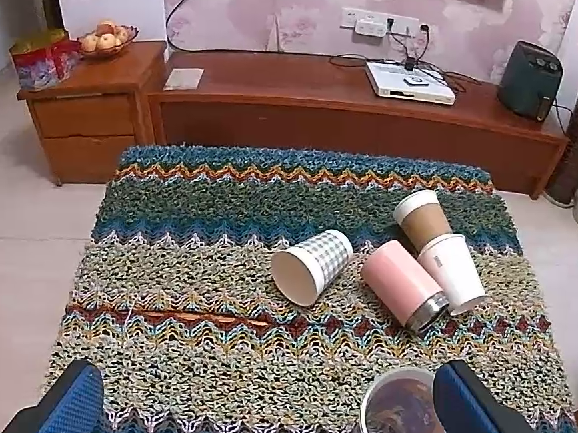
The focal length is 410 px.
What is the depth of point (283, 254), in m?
0.47
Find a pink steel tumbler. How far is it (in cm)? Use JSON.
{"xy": [405, 285], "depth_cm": 45.2}
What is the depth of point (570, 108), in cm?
150.5
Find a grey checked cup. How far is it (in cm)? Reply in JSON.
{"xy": [311, 265], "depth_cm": 45.0}
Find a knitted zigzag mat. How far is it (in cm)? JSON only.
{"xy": [197, 357], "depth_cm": 44.7}
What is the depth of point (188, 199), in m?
0.61
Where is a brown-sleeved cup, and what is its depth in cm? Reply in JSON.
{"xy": [423, 218], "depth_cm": 52.0}
